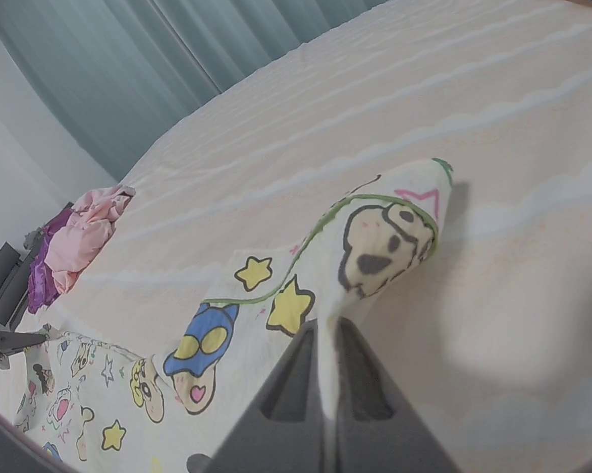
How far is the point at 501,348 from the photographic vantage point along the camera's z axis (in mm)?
65

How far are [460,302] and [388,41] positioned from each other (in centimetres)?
38.6

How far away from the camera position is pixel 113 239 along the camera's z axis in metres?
0.446

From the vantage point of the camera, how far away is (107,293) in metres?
0.289

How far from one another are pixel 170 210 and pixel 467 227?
1.115 feet

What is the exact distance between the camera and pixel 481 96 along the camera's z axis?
0.130 metres

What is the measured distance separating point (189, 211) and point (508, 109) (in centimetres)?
30.9

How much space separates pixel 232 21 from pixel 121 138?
134.5cm

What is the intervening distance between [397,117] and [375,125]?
19 millimetres

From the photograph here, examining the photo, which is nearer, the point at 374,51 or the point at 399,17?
the point at 374,51

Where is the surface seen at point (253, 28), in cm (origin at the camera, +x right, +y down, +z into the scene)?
(-23.8, -100.5, 102.6)

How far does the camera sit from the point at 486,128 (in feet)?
0.375

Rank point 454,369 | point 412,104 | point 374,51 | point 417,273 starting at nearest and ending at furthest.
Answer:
point 454,369 < point 417,273 < point 412,104 < point 374,51

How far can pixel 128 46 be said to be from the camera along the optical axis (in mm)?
1175

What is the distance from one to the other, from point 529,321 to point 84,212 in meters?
0.836

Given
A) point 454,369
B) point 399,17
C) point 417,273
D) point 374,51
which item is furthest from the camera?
point 399,17

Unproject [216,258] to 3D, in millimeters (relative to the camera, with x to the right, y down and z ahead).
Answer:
(-59, 17, 193)

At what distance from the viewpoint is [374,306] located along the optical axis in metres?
0.102

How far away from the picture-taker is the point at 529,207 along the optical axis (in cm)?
8.0

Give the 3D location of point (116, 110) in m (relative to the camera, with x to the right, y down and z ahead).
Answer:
(-1.336, -0.850, 1.557)

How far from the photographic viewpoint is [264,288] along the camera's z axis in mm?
126

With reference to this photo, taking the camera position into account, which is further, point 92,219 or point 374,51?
point 92,219
